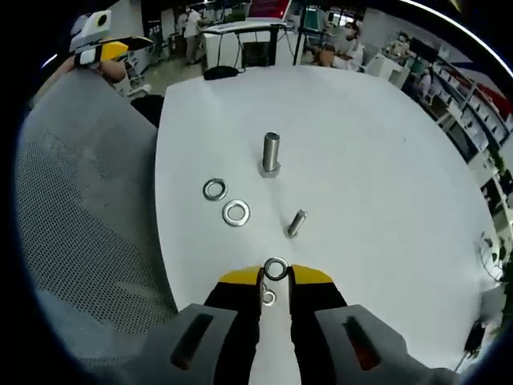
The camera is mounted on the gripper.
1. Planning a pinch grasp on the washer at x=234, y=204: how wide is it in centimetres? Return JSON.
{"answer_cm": 3.6}
